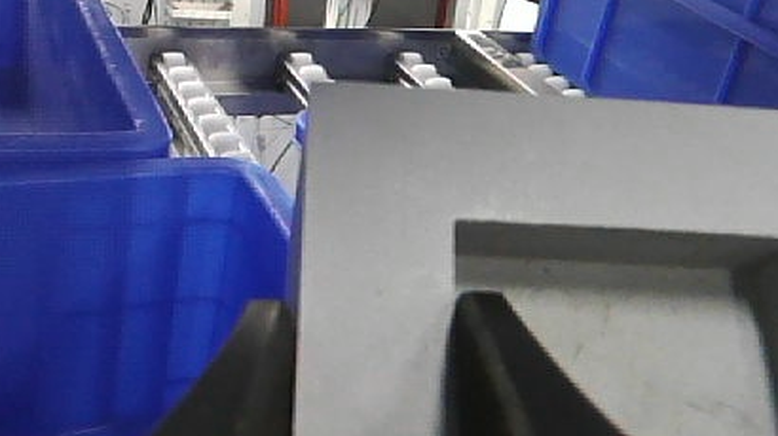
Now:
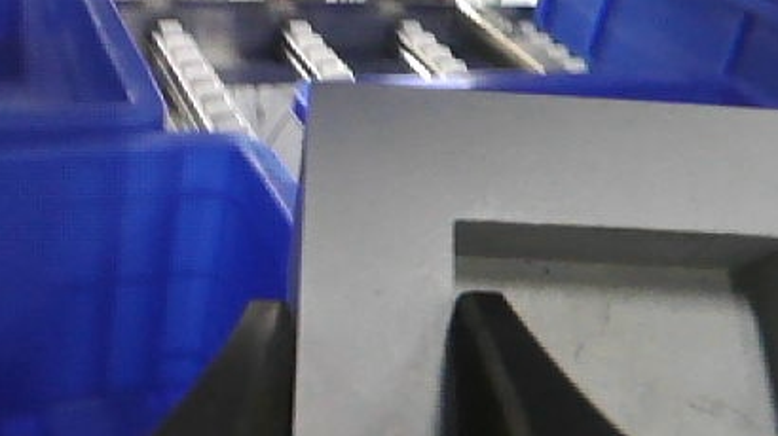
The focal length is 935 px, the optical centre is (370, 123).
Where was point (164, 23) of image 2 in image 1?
[166, 54]
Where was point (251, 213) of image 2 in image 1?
[255, 239]
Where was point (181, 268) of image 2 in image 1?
[185, 294]
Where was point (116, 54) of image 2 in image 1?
[122, 82]
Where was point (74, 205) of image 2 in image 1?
[81, 232]
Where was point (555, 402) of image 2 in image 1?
on the gripper
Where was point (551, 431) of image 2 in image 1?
on the gripper
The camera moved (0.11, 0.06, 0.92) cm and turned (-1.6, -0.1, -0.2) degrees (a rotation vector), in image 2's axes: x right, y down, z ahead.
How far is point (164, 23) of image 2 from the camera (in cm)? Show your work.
In image 1: (166, 54)
Lens distortion: small
Corrected for the turn = (166, 54) rotated by (1.6, 0.1, 0.2) degrees = (167, 27)
Parallax in y = 27 − 23 = 4 px, too small to triangulate
Depth by eye ≈ 98.3 cm
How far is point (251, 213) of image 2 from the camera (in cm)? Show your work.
In image 1: (255, 239)
Lens distortion: small
Corrected for the turn = (255, 239) rotated by (1.6, 0.1, 0.2) degrees = (257, 212)
Parallax in x = 257 − 251 = 6 px, too small to triangulate
Depth by eye ≈ 45.3 cm
